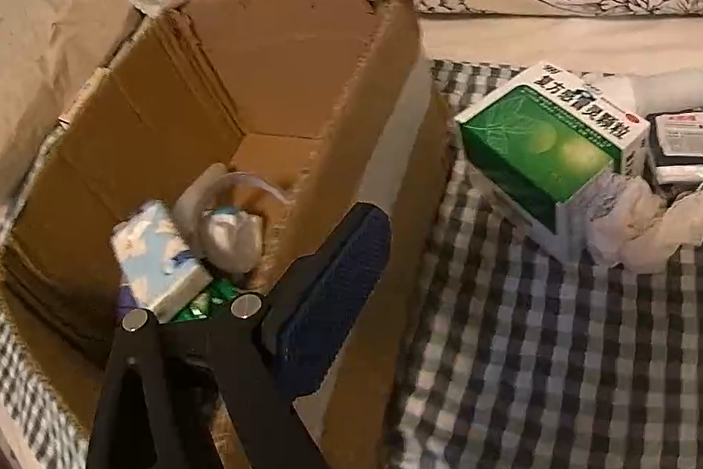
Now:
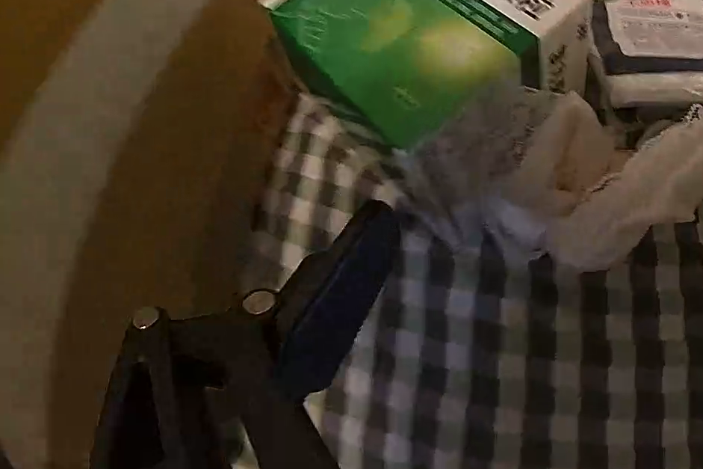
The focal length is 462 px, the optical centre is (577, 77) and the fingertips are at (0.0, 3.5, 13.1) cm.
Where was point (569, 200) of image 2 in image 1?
[633, 234]
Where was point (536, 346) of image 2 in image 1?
[610, 318]
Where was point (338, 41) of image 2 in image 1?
[514, 147]
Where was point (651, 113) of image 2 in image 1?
[680, 187]
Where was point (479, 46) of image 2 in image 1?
[593, 153]
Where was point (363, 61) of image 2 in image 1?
[532, 159]
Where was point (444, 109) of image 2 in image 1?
[576, 186]
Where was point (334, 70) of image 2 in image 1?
[516, 164]
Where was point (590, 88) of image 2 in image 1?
[646, 173]
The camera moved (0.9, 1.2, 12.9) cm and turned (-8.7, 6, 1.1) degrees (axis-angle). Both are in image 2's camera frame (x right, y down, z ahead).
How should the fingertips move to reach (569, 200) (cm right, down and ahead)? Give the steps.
Same point in image 1: (633, 234)
Lens distortion: too large to triangulate
Depth ≈ 12.7 cm
Right of the camera = (x - centre x) × depth / focal length = (569 - 577) × 12.7 / 462 = -0.2 cm
Down from the camera = (y - centre y) × depth / focal length = (200 - 77) × 12.7 / 462 = 3.4 cm
From the fingertips = (right, down, depth) - fingertips = (-0.2, 3.4, 12.7) - (0.0, 3.5, 13.1) = (-0.2, -0.1, -0.4) cm
Between the fingers? yes
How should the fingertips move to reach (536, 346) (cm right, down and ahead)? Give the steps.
Same point in image 1: (610, 318)
Lens distortion: significant, but it mostly cancels in the depth
Corrected for the turn = (610, 318) rotated by (8.7, -6, -1.1) degrees = (565, 234)
Shift in y = 234 - 346 = -112 px
Pixels from centre = 234 - 77 = 157 px
Depth = (focal length × move down - pixels from centre × move ahead) / shift = (462 × 1.2 - 157 × 12.9) / (-112) = (554.4 - 2025.3) / (-112) = -1470.9 / (-112) = 13.1 cm
Right of the camera ≈ -1.3 cm
Down from the camera ≈ 8.7 cm
From the fingertips = (right, down, depth) - fingertips = (-1.3, 8.7, 13.1) - (0.0, 3.5, 13.1) = (-1.3, 5.2, 0.0) cm
Between the fingers? no
